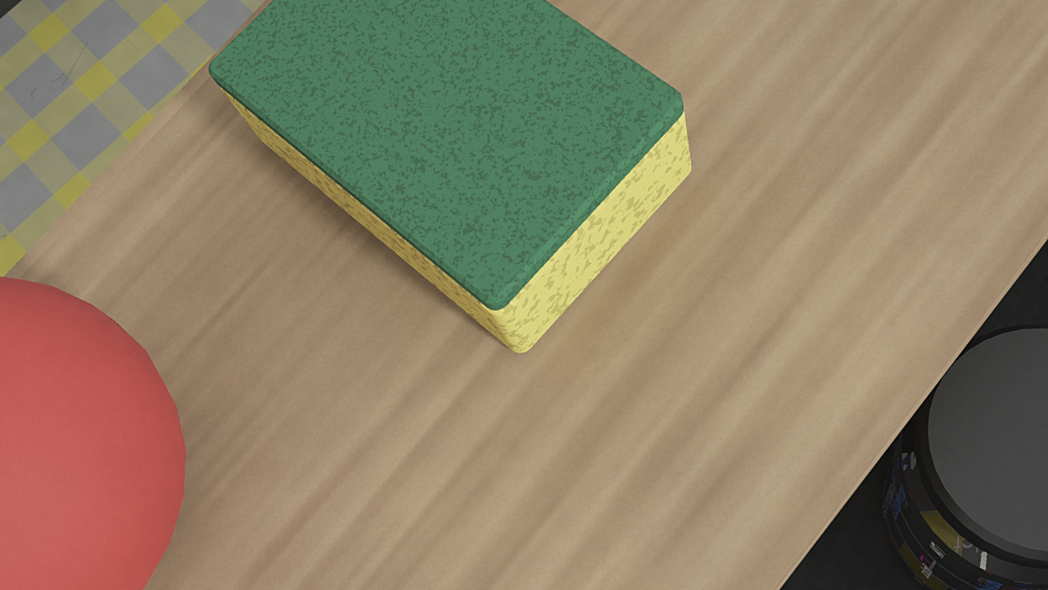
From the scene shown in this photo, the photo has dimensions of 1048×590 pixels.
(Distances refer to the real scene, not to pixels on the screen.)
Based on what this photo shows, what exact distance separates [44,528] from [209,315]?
8.9 centimetres

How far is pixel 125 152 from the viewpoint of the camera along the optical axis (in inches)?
13.21

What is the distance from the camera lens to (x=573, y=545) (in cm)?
27.6

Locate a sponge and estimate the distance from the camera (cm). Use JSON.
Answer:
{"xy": [467, 139], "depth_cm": 27.8}

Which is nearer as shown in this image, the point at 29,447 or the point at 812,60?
the point at 29,447

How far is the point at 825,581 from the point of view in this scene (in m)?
0.410

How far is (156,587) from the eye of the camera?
290mm

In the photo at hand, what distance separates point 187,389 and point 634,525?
11.3 centimetres

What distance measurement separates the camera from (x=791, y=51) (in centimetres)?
31.1

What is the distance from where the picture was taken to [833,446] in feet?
0.899

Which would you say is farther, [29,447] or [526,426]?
[526,426]

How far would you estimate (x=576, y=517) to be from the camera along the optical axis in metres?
0.278

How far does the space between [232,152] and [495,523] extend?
4.78 inches

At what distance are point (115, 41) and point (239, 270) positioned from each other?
1.645 ft

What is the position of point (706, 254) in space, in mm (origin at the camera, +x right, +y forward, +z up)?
(43, 295, 9)

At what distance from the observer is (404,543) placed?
28.3cm

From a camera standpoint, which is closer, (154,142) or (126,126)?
(154,142)

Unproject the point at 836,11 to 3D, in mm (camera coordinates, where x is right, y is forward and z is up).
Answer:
(77, 312, 70)
